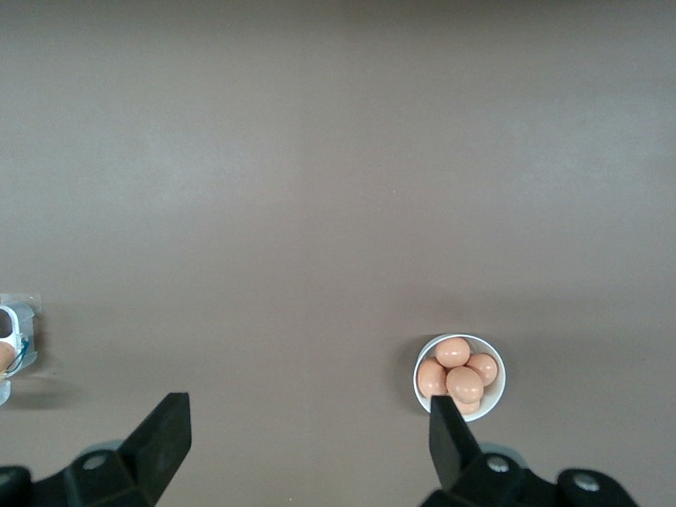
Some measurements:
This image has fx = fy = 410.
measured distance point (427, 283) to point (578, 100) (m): 0.307
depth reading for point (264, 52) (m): 0.530
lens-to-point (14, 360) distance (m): 0.541
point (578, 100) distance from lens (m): 0.526
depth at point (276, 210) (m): 0.551
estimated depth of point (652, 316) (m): 0.552
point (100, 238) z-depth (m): 0.561
